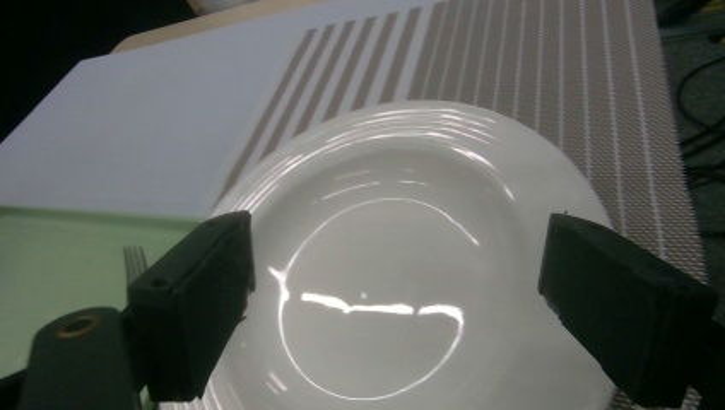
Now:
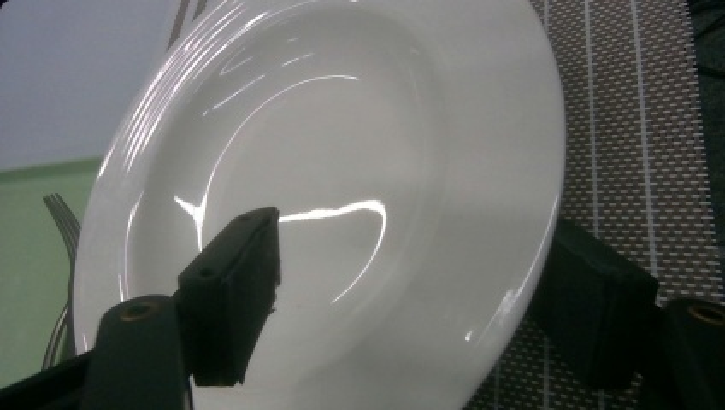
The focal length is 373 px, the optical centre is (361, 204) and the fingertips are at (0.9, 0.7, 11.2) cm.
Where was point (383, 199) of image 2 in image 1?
[459, 305]
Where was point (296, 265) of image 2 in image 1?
[370, 353]
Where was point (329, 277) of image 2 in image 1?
[404, 369]
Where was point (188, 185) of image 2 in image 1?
[274, 260]
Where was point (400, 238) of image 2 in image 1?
[477, 344]
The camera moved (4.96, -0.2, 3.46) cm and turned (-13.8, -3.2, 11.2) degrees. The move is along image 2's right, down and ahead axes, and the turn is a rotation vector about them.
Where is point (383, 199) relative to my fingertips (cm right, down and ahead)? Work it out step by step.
In image 1: (459, 305)
Lens distortion: small
With the camera's turn undone = (459, 305) rotated by (13.8, 3.2, -11.2) degrees = (487, 192)
Parallax in x = 487 - 383 = 104 px
Pixels from centre = 487 - 361 = 126 px
Depth = (focal length × move right - pixels from centre × move ahead) / parallax = (373 × 4.96 - 126 × 3.46) / 104 = (1850.08 - 435.96) / 104 = 1414.12 / 104 = 13.6 cm
Right of the camera = (x - centre x) × depth / focal length = (383 - 361) × 13.6 / 373 = 0.8 cm
Down from the camera = (y - centre y) × depth / focal length = (199 - 204) × 13.6 / 373 = -0.2 cm
Offset = (right, down, depth) - fingertips = (0.8, -0.2, 13.6) - (0.9, 0.7, 11.2) = (-0.1, -0.9, 2.4) cm
Between the fingers? no
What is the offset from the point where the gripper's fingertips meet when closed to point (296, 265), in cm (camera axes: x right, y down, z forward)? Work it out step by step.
In image 1: (370, 353)
Lens distortion: small
With the camera's turn undone = (370, 353) rotated by (13.8, 3.2, -11.2) degrees = (408, 251)
Parallax in x = 408 - 296 = 112 px
Pixels from centre = 408 - 361 = 47 px
Depth = (focal length × move right - pixels from centre × move ahead) / parallax = (373 × 4.96 - 47 × 3.46) / 112 = (1850.08 - 162.62) / 112 = 1687.46 / 112 = 15.1 cm
Right of the camera = (x - centre x) × depth / focal length = (296 - 361) × 15.1 / 373 = -2.6 cm
Down from the camera = (y - centre y) × depth / focal length = (265 - 204) × 15.1 / 373 = 2.5 cm
Offset = (right, down, depth) - fingertips = (-2.6, 2.5, 15.1) - (0.9, 0.7, 11.2) = (-3.5, 1.8, 3.9) cm
Between the fingers? no
